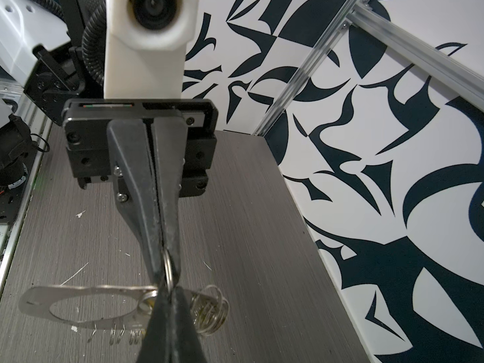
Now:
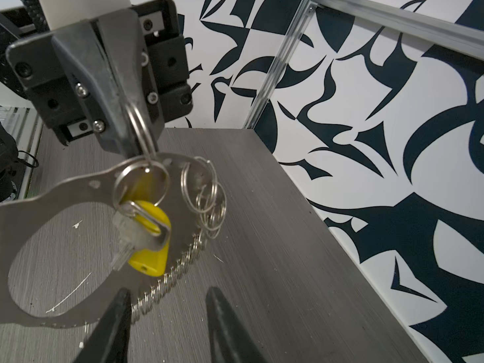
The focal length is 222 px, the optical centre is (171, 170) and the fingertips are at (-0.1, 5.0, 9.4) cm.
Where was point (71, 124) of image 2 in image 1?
[94, 176]
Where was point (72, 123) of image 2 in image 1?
[95, 175]
